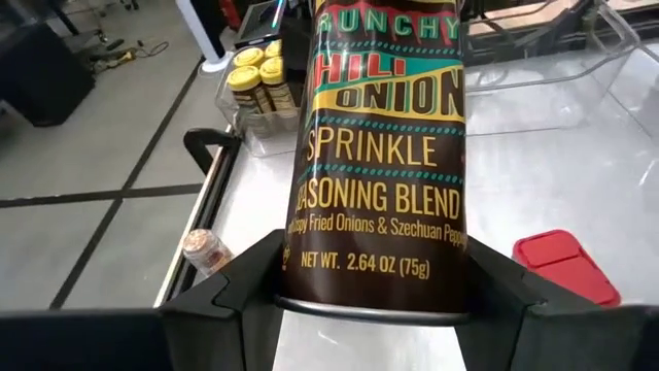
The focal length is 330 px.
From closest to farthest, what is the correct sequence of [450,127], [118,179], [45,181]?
[450,127] < [118,179] < [45,181]

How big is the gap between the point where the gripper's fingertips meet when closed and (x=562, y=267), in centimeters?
21.5

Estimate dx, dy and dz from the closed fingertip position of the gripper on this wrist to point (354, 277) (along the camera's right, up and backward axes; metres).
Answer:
(-0.005, -0.001, 0.037)

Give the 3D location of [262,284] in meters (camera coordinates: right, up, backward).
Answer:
(-0.015, -0.021, -0.073)

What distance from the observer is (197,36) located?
266.3 centimetres

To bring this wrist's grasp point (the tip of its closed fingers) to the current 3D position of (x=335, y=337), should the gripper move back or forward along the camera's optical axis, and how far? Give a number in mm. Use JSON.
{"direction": "forward", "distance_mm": 221}

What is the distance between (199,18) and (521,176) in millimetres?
2840

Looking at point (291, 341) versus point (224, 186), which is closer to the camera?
point (291, 341)

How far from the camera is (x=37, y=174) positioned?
2.32 m

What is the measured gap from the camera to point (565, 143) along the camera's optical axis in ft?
1.36

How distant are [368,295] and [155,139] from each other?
99.52 inches

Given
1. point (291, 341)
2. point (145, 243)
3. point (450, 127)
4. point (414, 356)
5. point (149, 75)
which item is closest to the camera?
point (450, 127)

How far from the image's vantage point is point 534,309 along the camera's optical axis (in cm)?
5.9

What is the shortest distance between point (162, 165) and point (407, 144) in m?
2.26

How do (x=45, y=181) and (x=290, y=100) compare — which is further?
(x=45, y=181)

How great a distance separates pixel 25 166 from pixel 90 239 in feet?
4.07

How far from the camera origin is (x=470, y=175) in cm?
41.7

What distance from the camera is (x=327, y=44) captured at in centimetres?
8.6

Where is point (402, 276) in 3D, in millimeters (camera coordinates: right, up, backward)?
(15, -19, -73)

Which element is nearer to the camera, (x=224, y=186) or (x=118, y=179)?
(x=224, y=186)

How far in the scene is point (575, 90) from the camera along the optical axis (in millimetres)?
466

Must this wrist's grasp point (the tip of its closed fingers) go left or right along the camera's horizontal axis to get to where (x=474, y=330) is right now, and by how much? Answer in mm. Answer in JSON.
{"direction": "right", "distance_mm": 24}

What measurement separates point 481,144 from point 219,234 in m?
0.37

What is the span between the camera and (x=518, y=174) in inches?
15.81

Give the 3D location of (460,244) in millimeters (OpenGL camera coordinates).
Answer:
(30, -13, -78)

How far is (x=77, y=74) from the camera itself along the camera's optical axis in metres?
2.92

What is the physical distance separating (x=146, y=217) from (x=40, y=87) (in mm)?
1808
